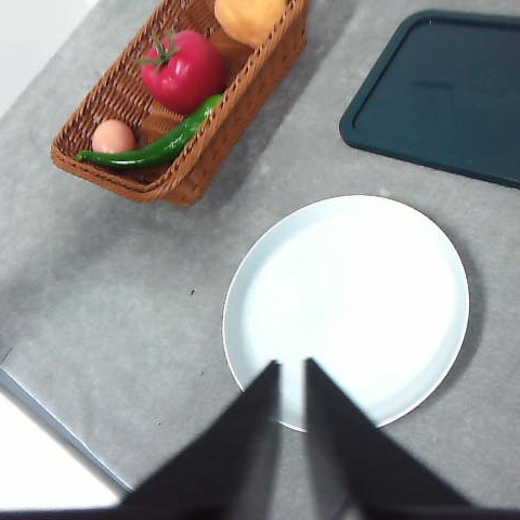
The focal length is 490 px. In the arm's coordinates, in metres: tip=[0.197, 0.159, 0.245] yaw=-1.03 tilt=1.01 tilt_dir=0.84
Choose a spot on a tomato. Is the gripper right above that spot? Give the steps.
Tomato: pixel (185, 67)
Spot straight below the gripper: (445, 493)
Error right in the image ≈ -0.176 m
Error up in the image ≈ 0.385 m
Image right, in the arm's axes = (cos(yaw), sin(yaw)) = (cos(-1.03), sin(-1.03)) = (0.515, -0.857)
Image up, in the arm's axes = (-sin(yaw), cos(yaw)) = (0.857, 0.515)
Move = error right × image right + error up × image up = -0.176 × (0.515, -0.857) + 0.385 × (0.857, 0.515) = (0.239, 0.349) m
New position = tip + move = (0.197, 0.159) + (0.239, 0.349) = (0.436, 0.508) m
Distance to move = √(0.239² + 0.349²) = 0.423 m
Lined up (within 0.02 m)? 0.423 ≥ 0.02, so no
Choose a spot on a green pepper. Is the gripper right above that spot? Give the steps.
Green pepper: pixel (153, 146)
Spot straight below the gripper: (445, 493)
Error right in the image ≈ -0.227 m
Error up in the image ≈ 0.323 m
Image right, in the arm's axes = (cos(yaw), sin(yaw)) = (cos(-1.03), sin(-1.03)) = (0.515, -0.857)
Image up, in the arm's axes = (-sin(yaw), cos(yaw)) = (0.857, 0.515)
Move = error right × image right + error up × image up = -0.227 × (0.515, -0.857) + 0.323 × (0.857, 0.515) = (0.160, 0.361) m
New position = tip + move = (0.197, 0.159) + (0.160, 0.361) = (0.357, 0.520) m
Distance to move = √(0.160² + 0.361²) = 0.395 m
Lined up (within 0.02 m)? 0.395 ≥ 0.02, so no
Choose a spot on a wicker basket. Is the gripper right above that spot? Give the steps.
Wicker basket: pixel (219, 142)
Spot straight below the gripper: (445, 493)
Error right in the image ≈ -0.155 m
Error up in the image ≈ 0.309 m
Image right, in the arm's axes = (cos(yaw), sin(yaw)) = (cos(-1.03), sin(-1.03)) = (0.515, -0.857)
Image up, in the arm's axes = (-sin(yaw), cos(yaw)) = (0.857, 0.515)
Move = error right × image right + error up × image up = -0.155 × (0.515, -0.857) + 0.309 × (0.857, 0.515) = (0.185, 0.292) m
New position = tip + move = (0.197, 0.159) + (0.185, 0.292) = (0.382, 0.451) m
Distance to move = √(0.185² + 0.292²) = 0.346 m
Lined up (within 0.02 m)? 0.346 ≥ 0.02, so no
